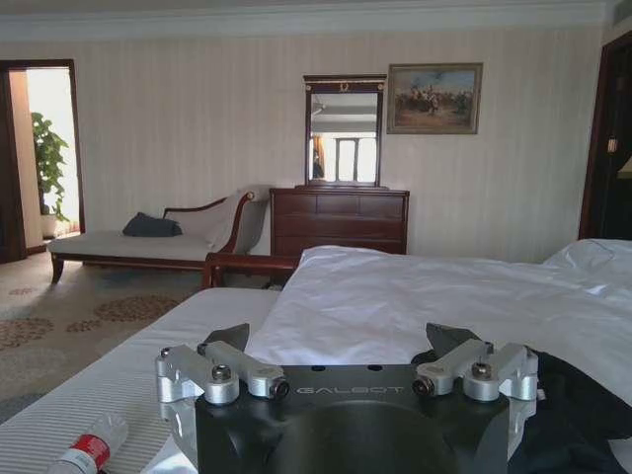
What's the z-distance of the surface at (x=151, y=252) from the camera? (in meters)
The camera is 3.212 meters from the surface at (x=151, y=252).
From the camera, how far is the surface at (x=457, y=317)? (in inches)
The camera is 36.9 inches from the surface at (x=457, y=317).
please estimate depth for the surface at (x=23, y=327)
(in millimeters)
About 2401 millimeters.
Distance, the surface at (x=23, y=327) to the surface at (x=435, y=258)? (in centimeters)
I get 250.0 centimeters.
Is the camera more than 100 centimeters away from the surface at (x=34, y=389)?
Yes.
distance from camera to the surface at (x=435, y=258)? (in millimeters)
It's 1613 millimeters away.
